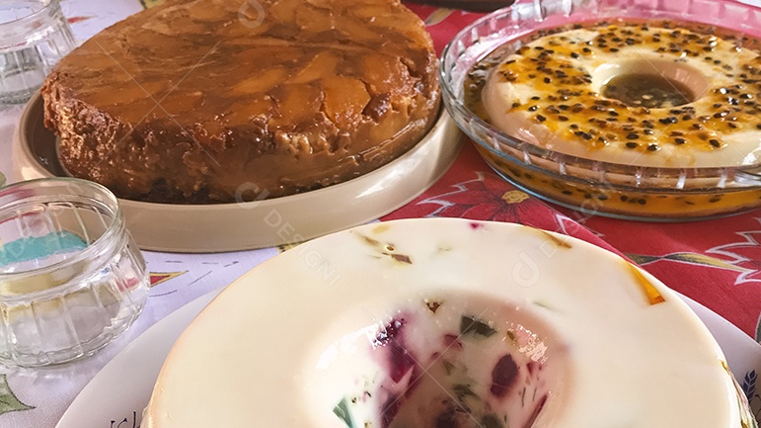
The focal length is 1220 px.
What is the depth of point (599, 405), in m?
0.478
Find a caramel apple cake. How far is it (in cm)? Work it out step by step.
Position in the image: (244, 93)
Opposite edges: (45, 122), (436, 64)
Apparent size = sqrt((436 - 45)**2 + (122 - 64)**2) = 395 px
Real size ~ 22.8 cm
Depth = focal length * real size / apparent size = 1220 * 22.8 / 395 = 70.4 cm
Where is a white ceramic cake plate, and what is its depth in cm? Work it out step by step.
Position in the image: (262, 212)
Opposite edges: (15, 176), (424, 189)
Apparent size = sqrt((424 - 15)**2 + (189 - 176)**2) = 409 px
Real size ~ 23.7 cm
Depth = focal length * real size / apparent size = 1220 * 23.7 / 409 = 70.7 cm
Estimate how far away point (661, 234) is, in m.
0.708
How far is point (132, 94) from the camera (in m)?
0.690
